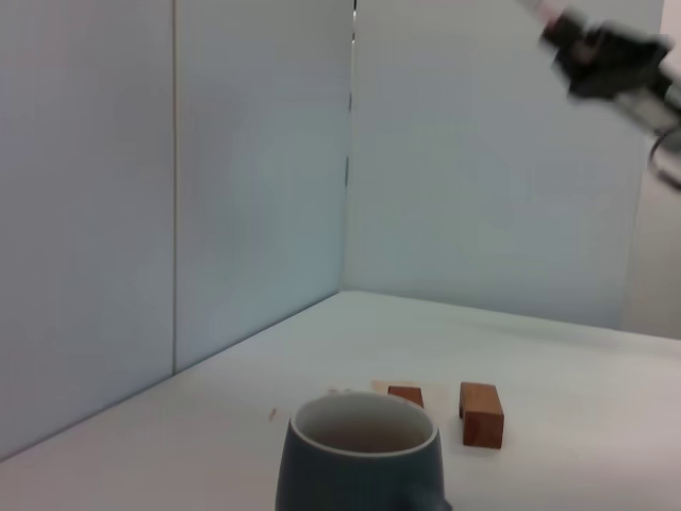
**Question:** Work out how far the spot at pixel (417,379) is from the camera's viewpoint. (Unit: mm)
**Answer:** The camera is 655 mm from the spot at pixel (417,379).

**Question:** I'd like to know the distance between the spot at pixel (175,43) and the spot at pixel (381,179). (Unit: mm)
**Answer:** They're about 456 mm apart.

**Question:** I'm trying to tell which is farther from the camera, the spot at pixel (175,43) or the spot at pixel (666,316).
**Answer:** The spot at pixel (666,316) is further away.

